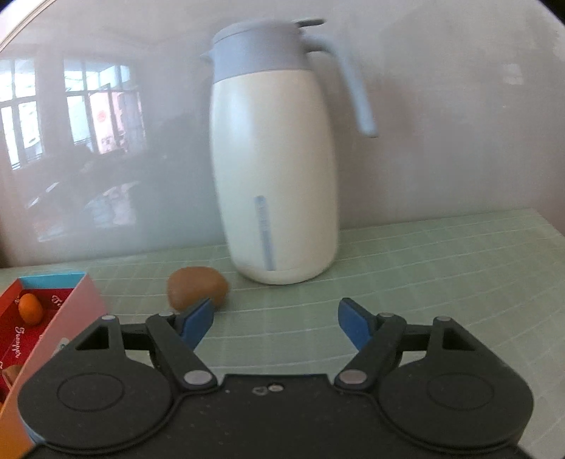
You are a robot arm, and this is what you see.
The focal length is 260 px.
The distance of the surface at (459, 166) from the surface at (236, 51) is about 35.7 cm.
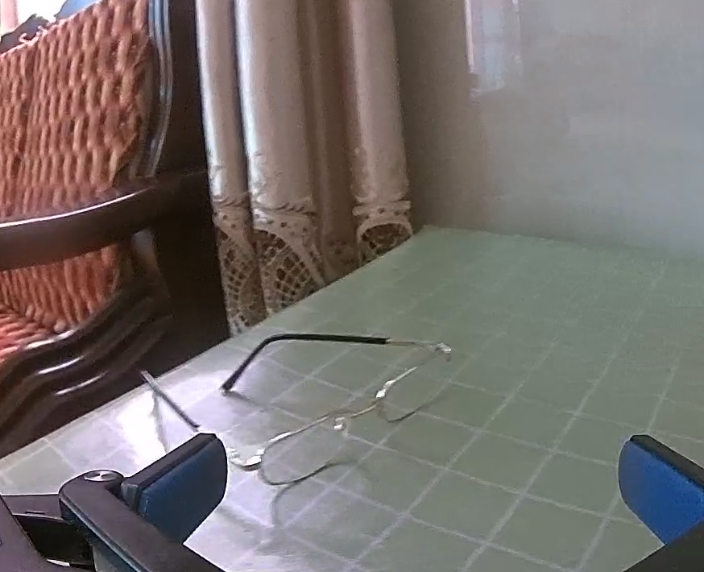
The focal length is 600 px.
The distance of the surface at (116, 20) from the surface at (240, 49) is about 30.8 cm.
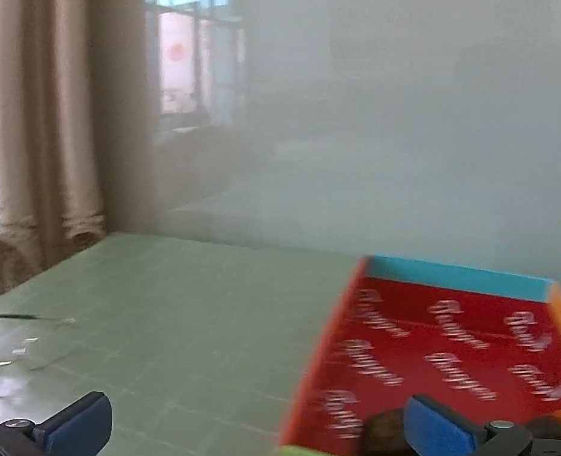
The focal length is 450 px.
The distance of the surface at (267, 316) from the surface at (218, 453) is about 16.5 cm.
